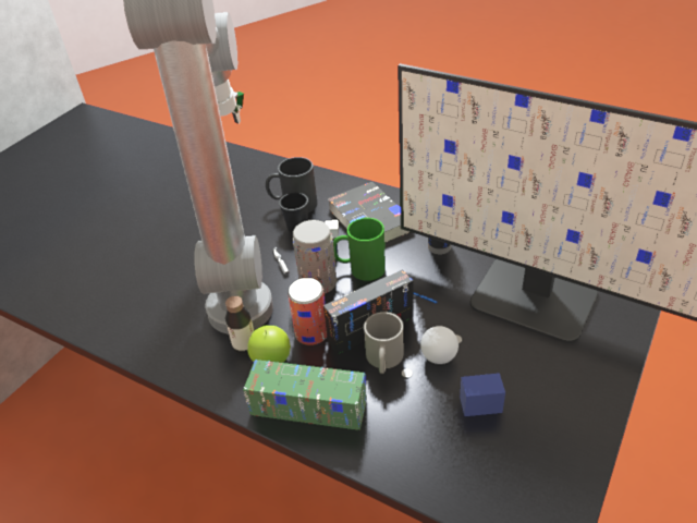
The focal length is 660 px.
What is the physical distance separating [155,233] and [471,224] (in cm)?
75.5

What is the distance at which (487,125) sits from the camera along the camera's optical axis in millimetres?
1133

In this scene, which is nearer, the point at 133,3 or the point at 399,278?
the point at 133,3

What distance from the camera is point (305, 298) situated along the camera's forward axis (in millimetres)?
1200

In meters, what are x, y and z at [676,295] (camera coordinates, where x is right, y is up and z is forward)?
(0.570, -0.060, 1.143)

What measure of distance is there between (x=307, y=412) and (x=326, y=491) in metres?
0.831

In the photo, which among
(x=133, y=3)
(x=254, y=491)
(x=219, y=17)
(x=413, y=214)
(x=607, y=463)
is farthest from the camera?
(x=254, y=491)

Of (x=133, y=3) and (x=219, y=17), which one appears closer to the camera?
(x=133, y=3)

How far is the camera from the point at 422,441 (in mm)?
1101

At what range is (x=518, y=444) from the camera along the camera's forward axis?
108.6 centimetres

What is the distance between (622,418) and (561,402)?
100mm

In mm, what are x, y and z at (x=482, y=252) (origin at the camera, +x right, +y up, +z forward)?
(269, 19, 1317)

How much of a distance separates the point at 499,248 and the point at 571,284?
0.179 metres

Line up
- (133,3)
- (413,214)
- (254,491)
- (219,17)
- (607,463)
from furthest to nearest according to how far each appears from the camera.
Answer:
1. (254,491)
2. (413,214)
3. (219,17)
4. (607,463)
5. (133,3)

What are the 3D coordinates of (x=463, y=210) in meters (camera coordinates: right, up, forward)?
(0.223, 0.098, 1.278)

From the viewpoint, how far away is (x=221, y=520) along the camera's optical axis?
1812 millimetres

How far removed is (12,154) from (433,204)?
128.9cm

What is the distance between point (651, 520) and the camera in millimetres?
1733

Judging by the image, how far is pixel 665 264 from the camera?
1.116 m

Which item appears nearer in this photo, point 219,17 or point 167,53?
point 167,53

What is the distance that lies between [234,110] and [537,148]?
0.642 meters

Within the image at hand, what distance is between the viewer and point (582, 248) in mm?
1187

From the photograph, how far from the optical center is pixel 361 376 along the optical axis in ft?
3.674
